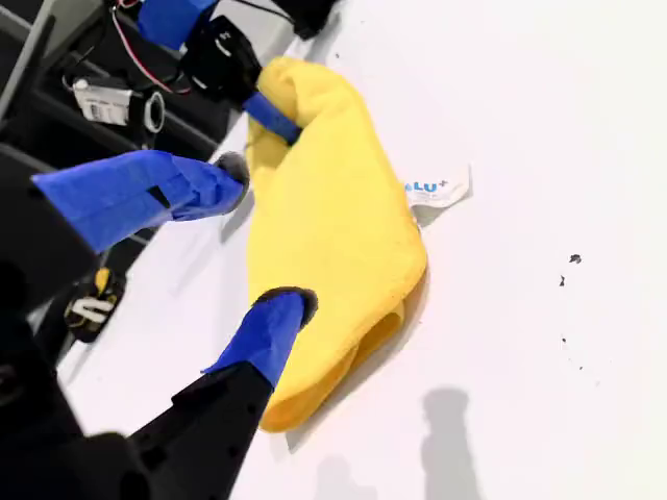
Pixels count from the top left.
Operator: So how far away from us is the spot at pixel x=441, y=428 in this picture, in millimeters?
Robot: Roughly 157 mm
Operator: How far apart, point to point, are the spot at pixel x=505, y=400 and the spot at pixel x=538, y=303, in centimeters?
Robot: Roughly 3.2 cm
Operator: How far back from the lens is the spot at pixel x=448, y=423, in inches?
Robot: Roughly 6.1 in
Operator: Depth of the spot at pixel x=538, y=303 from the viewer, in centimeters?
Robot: Roughly 14.9 cm
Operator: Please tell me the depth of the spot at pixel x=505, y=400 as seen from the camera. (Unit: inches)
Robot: Roughly 5.7 in
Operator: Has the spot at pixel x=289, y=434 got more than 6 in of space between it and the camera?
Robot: Yep
